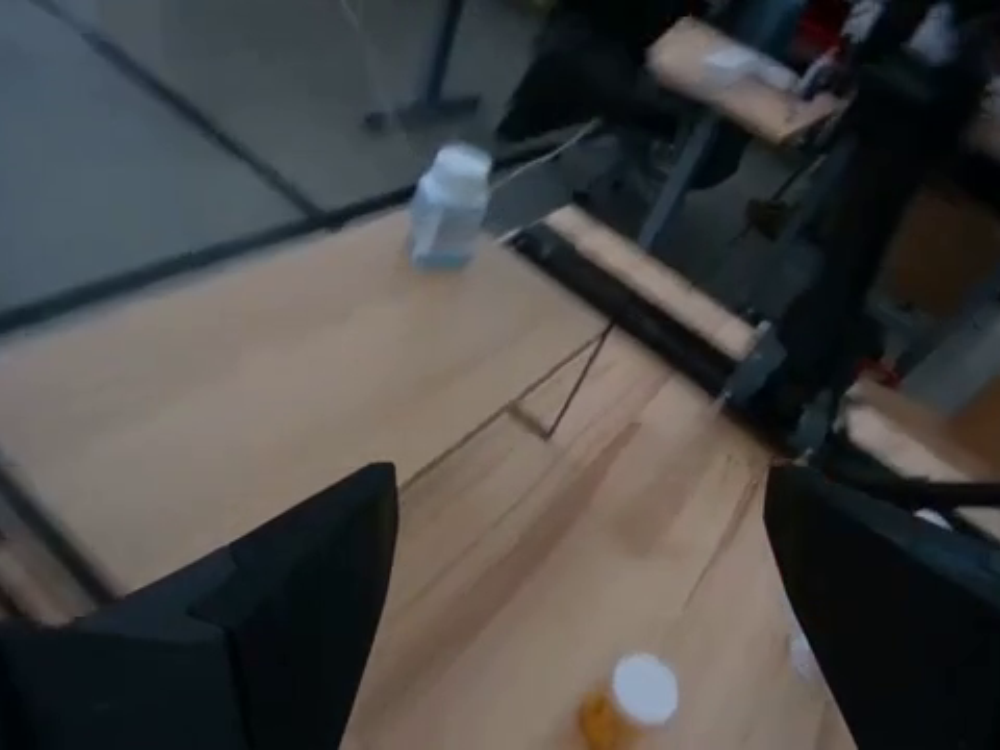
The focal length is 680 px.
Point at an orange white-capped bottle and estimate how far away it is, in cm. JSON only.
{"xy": [630, 709], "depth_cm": 41.8}
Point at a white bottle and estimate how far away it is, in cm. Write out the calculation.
Pixel: (448, 207)
Edges: (432, 268), (464, 145)
Size in the image = sqrt((464 - 432)^2 + (268 - 145)^2) = 127 px
Physical size: about 9.5 cm
Depth = focal length * physical size / size in the image = 680 * 9.5 / 127 = 50.9 cm
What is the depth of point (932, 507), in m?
0.705
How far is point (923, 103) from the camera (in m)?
0.480
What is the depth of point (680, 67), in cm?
201.4
